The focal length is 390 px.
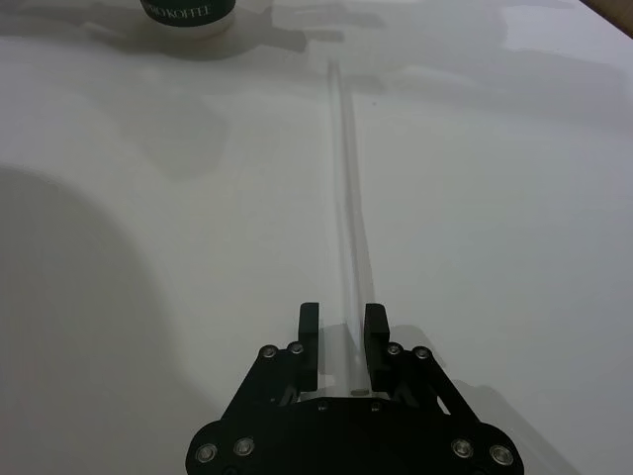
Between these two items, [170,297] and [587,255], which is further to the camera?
[587,255]

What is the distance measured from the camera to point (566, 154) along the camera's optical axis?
0.785 ft

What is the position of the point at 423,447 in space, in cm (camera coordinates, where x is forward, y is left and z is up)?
(9.7, -2.7, -5.3)

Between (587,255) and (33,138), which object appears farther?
(33,138)

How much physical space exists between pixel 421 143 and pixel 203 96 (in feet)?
0.476

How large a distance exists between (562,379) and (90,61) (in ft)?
1.121

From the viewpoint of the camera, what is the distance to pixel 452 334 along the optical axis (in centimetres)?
18.0

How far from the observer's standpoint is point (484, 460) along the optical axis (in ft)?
0.311

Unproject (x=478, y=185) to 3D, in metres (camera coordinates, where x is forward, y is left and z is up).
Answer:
(0.225, -0.093, 0.030)

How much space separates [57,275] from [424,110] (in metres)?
0.232

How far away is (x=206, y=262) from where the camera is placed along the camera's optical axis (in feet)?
0.636

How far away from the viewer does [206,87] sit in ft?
0.853

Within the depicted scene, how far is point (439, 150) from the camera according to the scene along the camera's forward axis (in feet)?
0.778

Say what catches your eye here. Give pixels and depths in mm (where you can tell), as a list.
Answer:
- cup (189, 13)
- straw (346, 198): 217 mm

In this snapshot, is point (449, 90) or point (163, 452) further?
point (449, 90)

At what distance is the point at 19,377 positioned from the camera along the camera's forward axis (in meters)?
0.163

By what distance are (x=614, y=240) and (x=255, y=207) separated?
196mm

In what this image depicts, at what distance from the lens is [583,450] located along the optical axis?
158mm
